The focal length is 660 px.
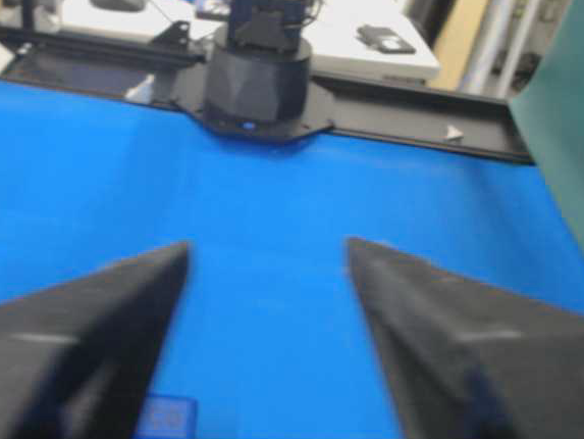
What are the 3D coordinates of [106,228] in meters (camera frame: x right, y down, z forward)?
(-0.166, 0.008, 0.592)

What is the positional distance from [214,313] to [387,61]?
0.745 metres

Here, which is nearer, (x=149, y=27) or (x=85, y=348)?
(x=85, y=348)

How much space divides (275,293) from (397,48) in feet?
2.479

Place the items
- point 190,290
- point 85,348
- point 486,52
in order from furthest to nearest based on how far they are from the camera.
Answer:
point 486,52 > point 190,290 > point 85,348

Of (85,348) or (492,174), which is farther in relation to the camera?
(492,174)

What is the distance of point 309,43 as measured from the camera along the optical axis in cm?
78.4

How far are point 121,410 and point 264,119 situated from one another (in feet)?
2.184

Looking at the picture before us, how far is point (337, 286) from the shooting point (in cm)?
58.6

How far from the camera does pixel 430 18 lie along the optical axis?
7.858 ft

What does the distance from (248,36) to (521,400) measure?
710 mm

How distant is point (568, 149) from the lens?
2.553 ft

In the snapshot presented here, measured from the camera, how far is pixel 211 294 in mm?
549

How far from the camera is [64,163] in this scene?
2.154 ft

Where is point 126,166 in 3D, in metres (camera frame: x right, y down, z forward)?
(-0.168, -0.053, 0.673)

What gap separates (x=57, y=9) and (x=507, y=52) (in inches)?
78.34

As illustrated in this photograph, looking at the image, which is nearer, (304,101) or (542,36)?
(304,101)

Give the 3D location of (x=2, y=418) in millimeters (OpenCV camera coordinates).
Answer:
(-34, 23, 77)

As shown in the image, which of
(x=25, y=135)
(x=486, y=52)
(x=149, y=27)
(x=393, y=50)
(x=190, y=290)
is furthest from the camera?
(x=486, y=52)

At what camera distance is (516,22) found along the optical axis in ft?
8.191

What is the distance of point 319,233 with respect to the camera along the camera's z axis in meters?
0.642

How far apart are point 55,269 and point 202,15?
693mm

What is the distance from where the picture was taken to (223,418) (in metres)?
0.455
